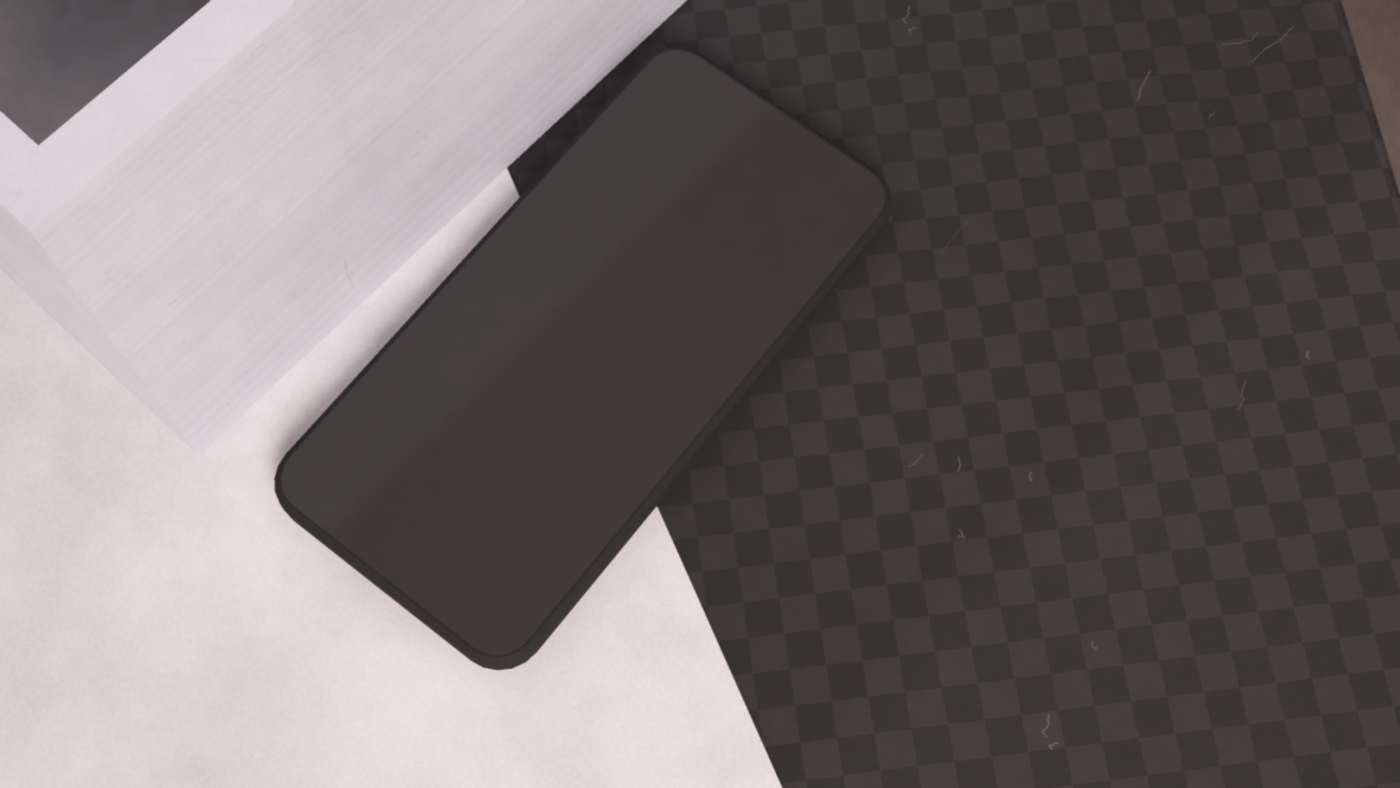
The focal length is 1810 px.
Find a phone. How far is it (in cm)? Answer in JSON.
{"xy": [582, 356], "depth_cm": 43.7}
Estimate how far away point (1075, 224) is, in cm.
46.1
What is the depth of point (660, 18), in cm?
47.9
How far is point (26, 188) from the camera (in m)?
0.33
